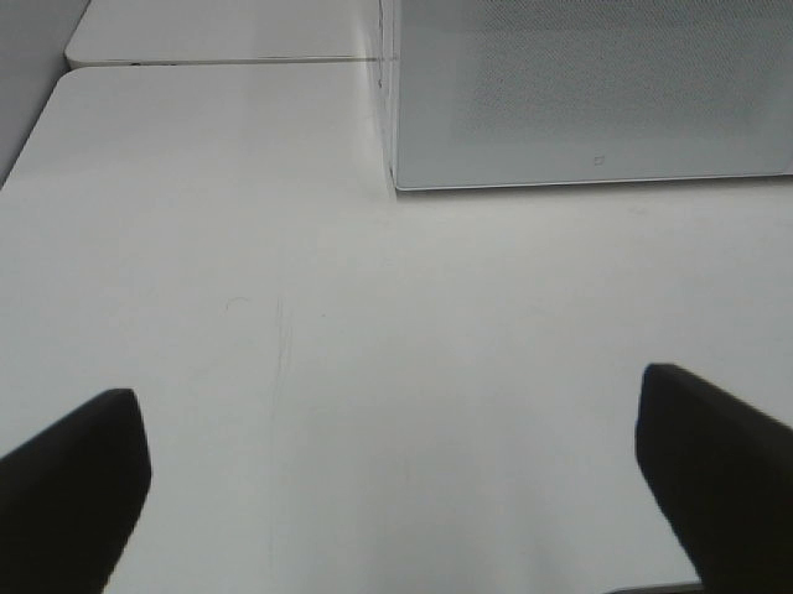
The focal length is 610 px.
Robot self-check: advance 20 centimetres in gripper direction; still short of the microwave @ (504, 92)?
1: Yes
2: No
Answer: 1
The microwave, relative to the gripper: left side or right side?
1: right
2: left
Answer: 1
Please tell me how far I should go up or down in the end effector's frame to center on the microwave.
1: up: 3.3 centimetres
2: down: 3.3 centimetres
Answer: 1
